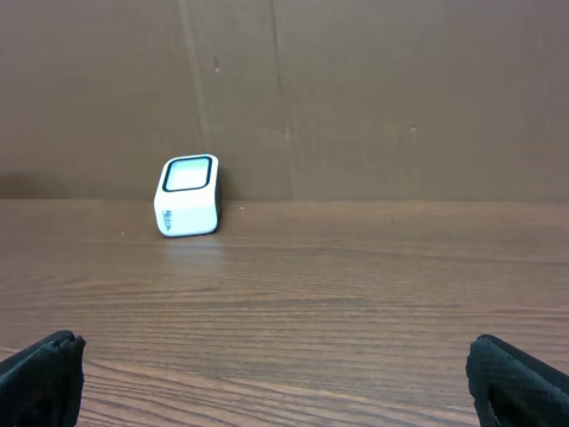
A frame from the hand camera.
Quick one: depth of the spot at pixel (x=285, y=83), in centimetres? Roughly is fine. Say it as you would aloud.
fifty-eight centimetres
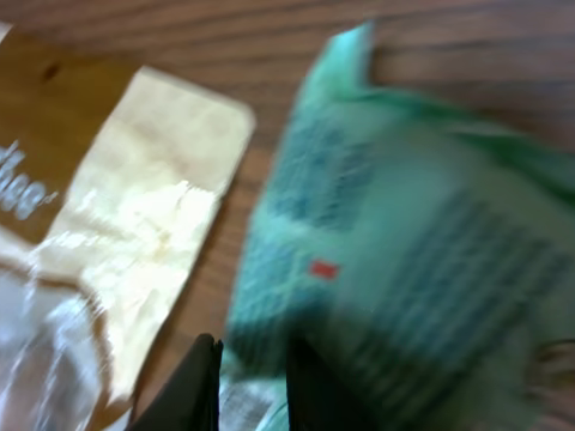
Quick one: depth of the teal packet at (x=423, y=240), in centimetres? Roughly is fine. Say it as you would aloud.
eight centimetres
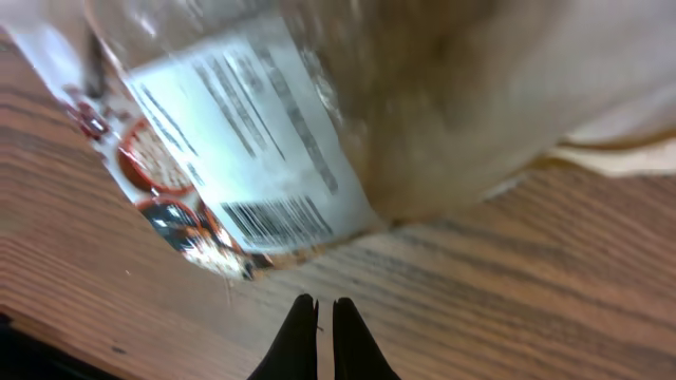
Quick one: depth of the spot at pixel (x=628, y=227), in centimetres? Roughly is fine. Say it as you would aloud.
ten centimetres
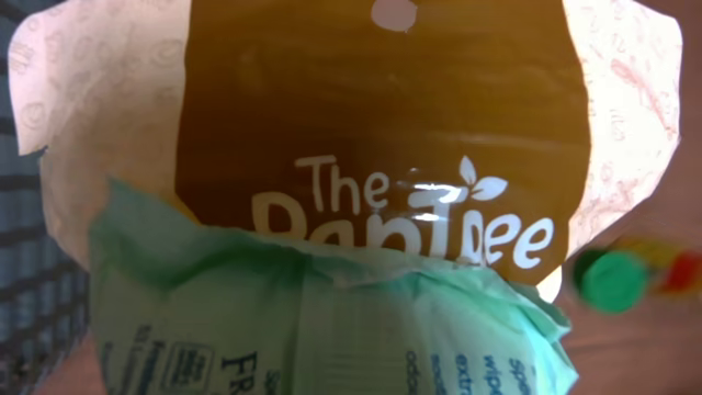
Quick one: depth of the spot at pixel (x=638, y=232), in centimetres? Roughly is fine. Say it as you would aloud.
forty-seven centimetres
